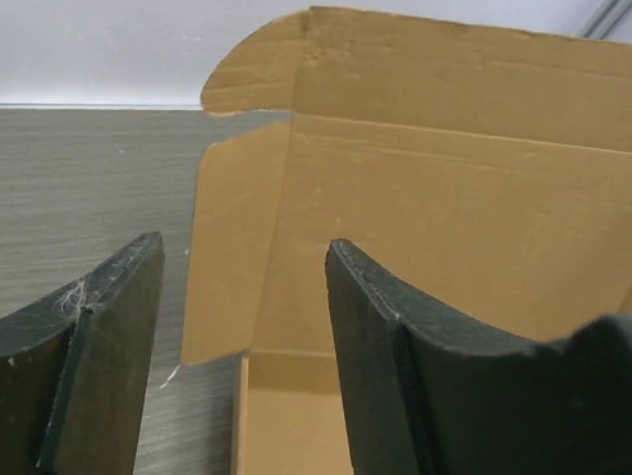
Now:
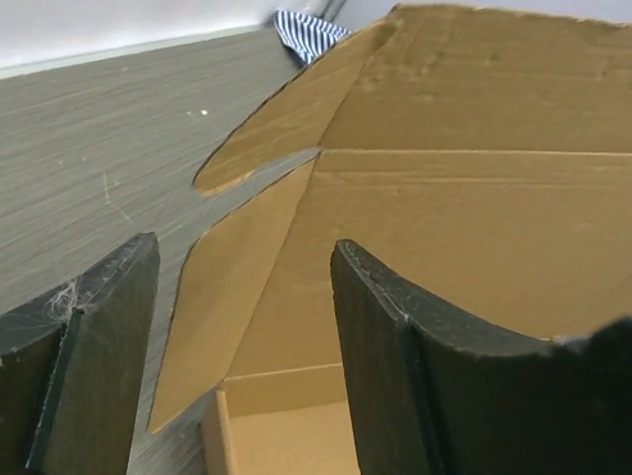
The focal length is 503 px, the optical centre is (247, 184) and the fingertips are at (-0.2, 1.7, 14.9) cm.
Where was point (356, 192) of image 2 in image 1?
[327, 154]
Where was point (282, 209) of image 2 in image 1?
[274, 156]
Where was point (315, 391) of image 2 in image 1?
[328, 379]
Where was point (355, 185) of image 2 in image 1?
[325, 147]
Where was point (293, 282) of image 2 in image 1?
[294, 238]
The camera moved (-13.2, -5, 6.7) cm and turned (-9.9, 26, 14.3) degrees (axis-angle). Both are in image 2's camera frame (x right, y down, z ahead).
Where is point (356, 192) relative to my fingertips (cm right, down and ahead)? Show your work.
In image 1: (327, 154)
Lens distortion: small
Corrected for the turn = (327, 154) rotated by (9.9, -26, -14.3) degrees = (72, 71)
Shift in x = 72 - 356 = -284 px
Pixels from centre = 72 - 247 = -175 px
Depth = (focal length * move right - pixels from centre * move ahead) / shift = (503 * (-13.2) - (-175) * 6.7) / (-284) = (-6639.6 - (-1172.5)) / (-284) = -5467.1 / (-284) = 19.3 cm
Right of the camera = (x - centre x) * depth / focal length = (356 - 247) * 19.3 / 503 = 4.2 cm
Down from the camera = (y - centre y) * depth / focal length = (192 - 184) * 19.3 / 503 = 0.3 cm
From the fingertips = (right, down, depth) - fingertips = (4.2, 0.3, 19.3) - (-0.2, 1.7, 14.9) = (4.4, -1.4, 4.4) cm
Would the fingertips close on that exact spot? no
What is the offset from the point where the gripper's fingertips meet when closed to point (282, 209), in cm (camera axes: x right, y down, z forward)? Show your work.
In image 1: (274, 156)
Lens distortion: small
Corrected for the turn = (274, 156) rotated by (9.9, -26, -14.3) degrees = (13, 84)
Shift in x = 13 - 282 = -269 px
Pixels from centre = 13 - 247 = -234 px
Depth = (focal length * move right - pixels from centre * move ahead) / shift = (503 * (-13.2) - (-234) * 6.7) / (-269) = (-6639.6 - (-1567.8)) / (-269) = -5071.8 / (-269) = 18.9 cm
Right of the camera = (x - centre x) * depth / focal length = (282 - 247) * 18.9 / 503 = 1.3 cm
Down from the camera = (y - centre y) * depth / focal length = (209 - 184) * 18.9 / 503 = 0.9 cm
From the fingertips = (right, down, depth) - fingertips = (1.3, 0.9, 18.9) - (-0.2, 1.7, 14.9) = (1.5, -0.8, 4.0) cm
Would the fingertips close on that exact spot? no
